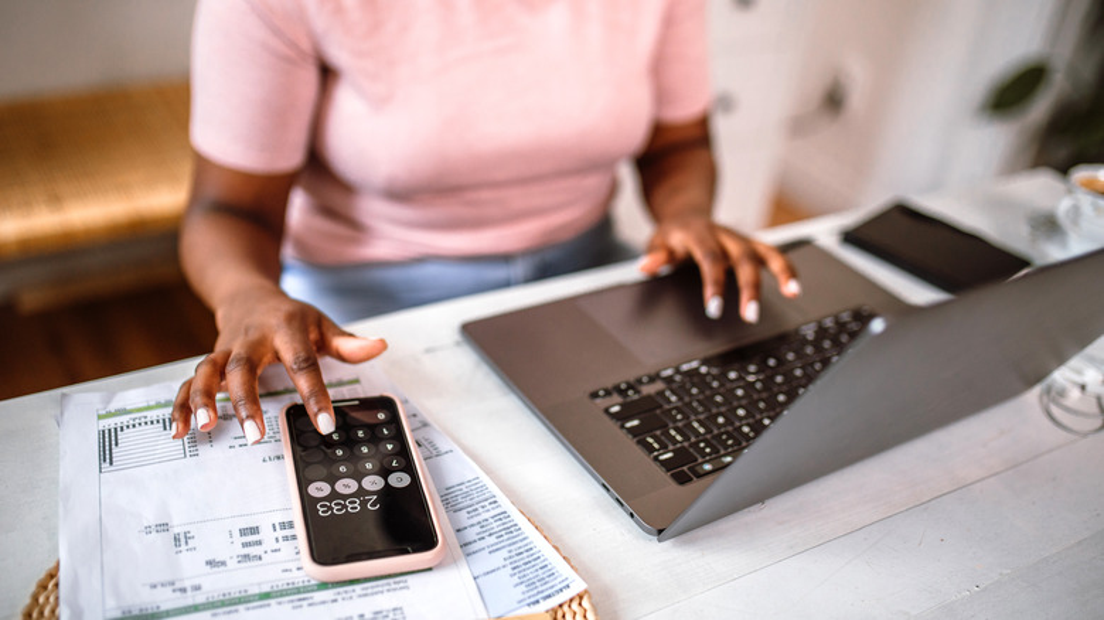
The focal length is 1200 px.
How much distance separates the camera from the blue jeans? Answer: 44.2 in
